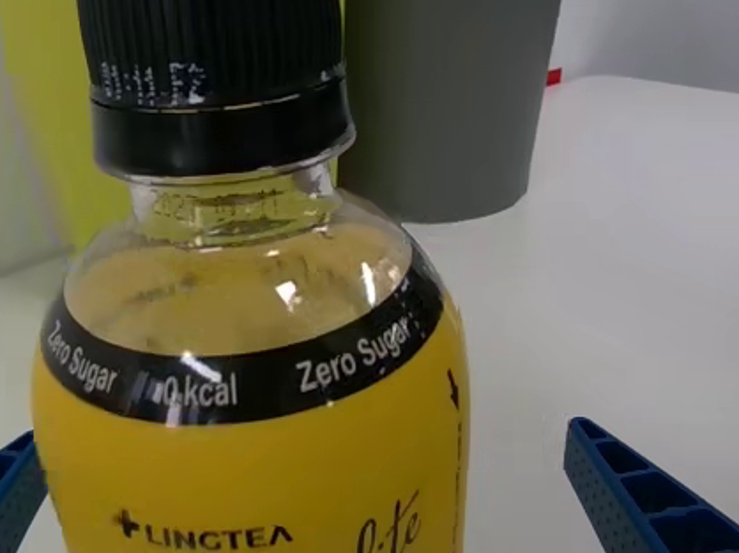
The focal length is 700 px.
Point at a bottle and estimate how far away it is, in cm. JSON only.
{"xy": [253, 439], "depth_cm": 7.5}
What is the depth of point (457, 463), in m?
0.092
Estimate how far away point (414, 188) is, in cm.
49.4
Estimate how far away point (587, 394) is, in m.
0.317
